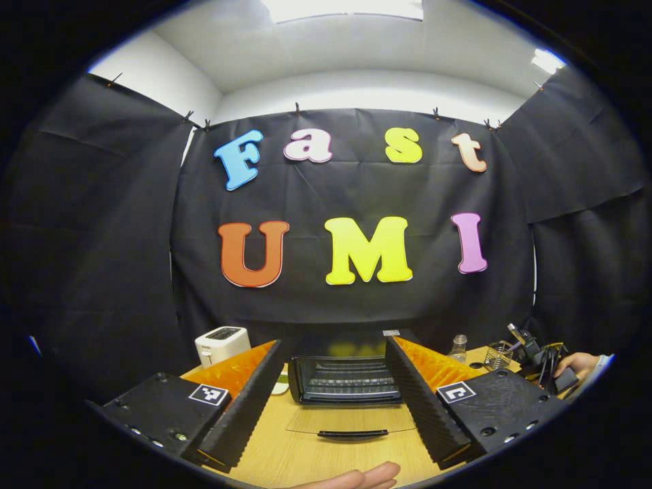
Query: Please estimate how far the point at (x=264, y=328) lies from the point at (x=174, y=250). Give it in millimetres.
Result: They're about 528 mm apart.
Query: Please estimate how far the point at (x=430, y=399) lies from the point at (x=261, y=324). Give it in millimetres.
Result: They're about 792 mm apart.
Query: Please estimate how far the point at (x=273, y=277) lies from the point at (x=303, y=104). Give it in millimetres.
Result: They're about 1120 mm apart.
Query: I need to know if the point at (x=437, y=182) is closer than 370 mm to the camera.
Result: no
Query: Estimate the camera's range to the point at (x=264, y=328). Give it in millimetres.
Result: Around 741 mm.
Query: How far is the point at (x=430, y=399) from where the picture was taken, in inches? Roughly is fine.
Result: That's 2 in.
